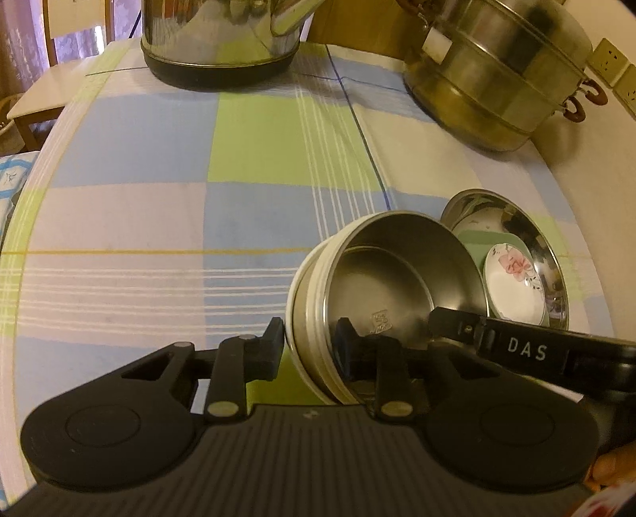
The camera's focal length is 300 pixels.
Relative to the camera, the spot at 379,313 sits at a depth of 7.1 inches.
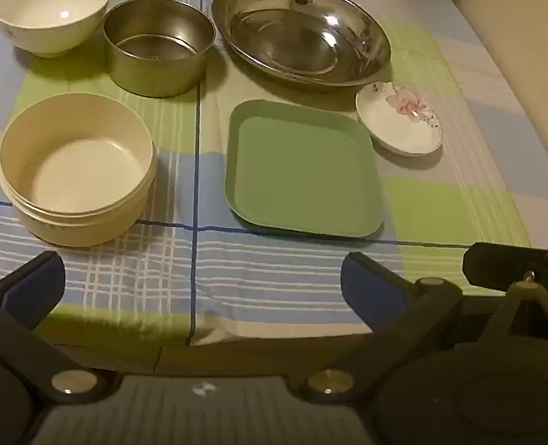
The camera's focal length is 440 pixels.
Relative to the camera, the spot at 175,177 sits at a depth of 13.9 inches.
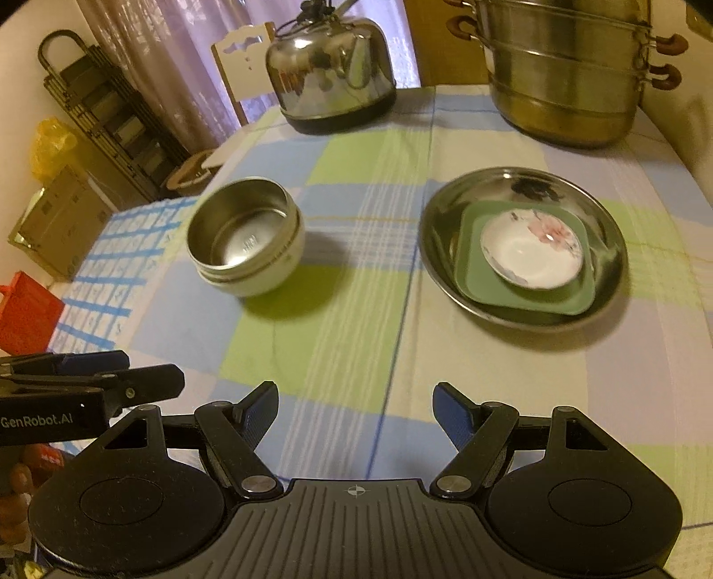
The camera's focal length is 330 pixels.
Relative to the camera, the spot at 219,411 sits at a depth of 3.5 inches.
